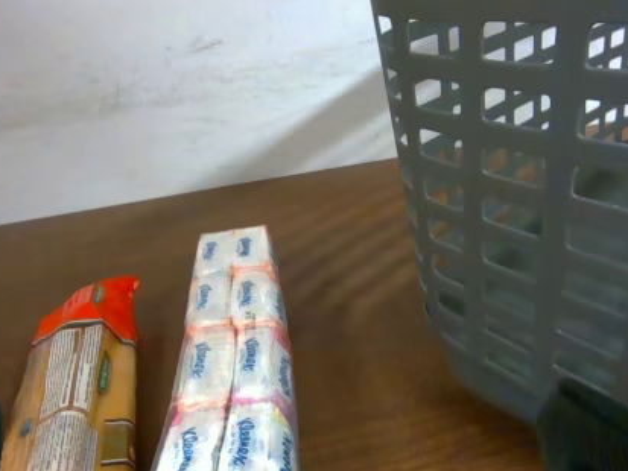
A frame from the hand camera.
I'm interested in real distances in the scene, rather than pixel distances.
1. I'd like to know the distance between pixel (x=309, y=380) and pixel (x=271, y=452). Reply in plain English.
That's roughly 0.124 m.
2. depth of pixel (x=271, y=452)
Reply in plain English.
I'd estimate 0.205 m.
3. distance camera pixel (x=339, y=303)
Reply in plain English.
I'd say 0.394 m.
